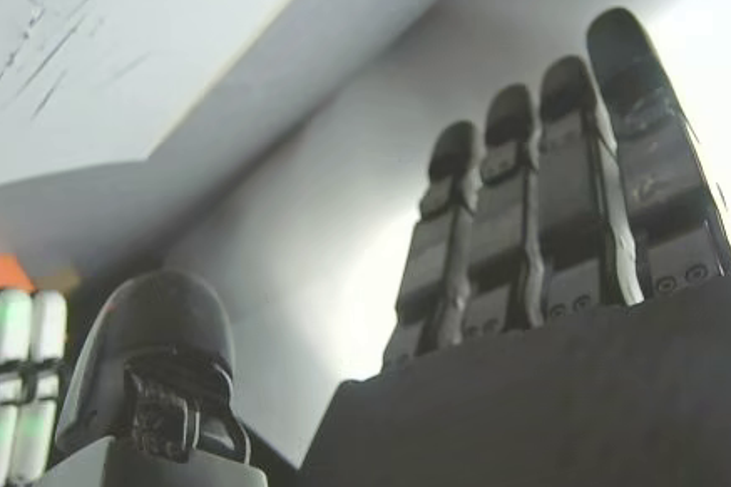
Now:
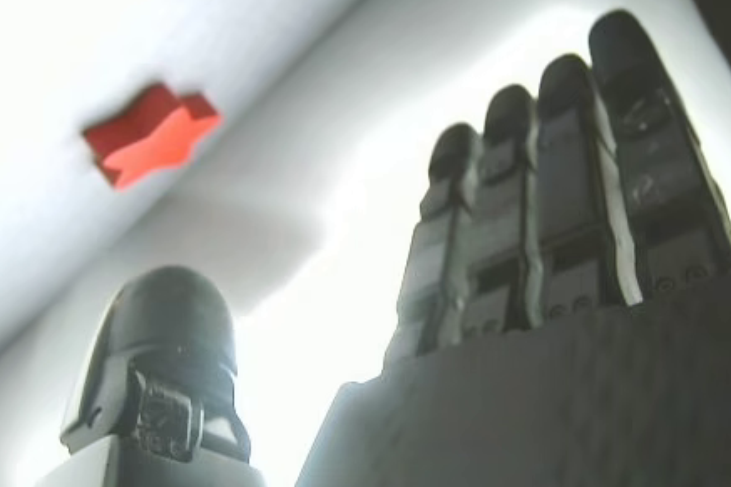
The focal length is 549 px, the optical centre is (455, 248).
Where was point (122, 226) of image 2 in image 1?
[390, 37]
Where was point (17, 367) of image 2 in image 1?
[278, 173]
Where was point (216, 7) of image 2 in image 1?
out of view
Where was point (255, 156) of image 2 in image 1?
out of view
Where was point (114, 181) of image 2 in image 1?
out of view
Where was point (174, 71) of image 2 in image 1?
out of view
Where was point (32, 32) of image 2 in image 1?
out of view
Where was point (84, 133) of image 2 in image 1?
out of view
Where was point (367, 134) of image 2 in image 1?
out of view
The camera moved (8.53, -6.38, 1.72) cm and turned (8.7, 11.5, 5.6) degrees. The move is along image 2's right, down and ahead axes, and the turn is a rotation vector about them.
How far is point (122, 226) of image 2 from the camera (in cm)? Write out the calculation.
Match in image 1: (390, 37)
Lens distortion: small
With the camera's turn undone = (390, 37) rotated by (-8.7, -11.5, -5.6) degrees = (263, 133)
Disparity in x = 263 - 122 = 141 px
Pixels from centre = 263 - 455 = -192 px
Depth = (focal length * move right - pixels from centre * move ahead) / disparity = (549 * 8.53 - (-192) * 1.72) / 141 = (4682.97 - (-330.24)) / 141 = 5013.21 / 141 = 35.6 cm
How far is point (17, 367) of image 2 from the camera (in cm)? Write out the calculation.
Match in image 1: (278, 173)
Lens distortion: small
With the camera's turn undone = (278, 173) rotated by (-8.7, -11.5, -5.6) degrees = (145, 279)
Disparity in x = 145 - 17 = 128 px
Pixels from centre = 145 - 455 = -310 px
Depth = (focal length * move right - pixels from centre * move ahead) / disparity = (549 * 8.53 - (-310) * 1.72) / 128 = (4682.97 - (-533.2)) / 128 = 5216.17 / 128 = 40.8 cm
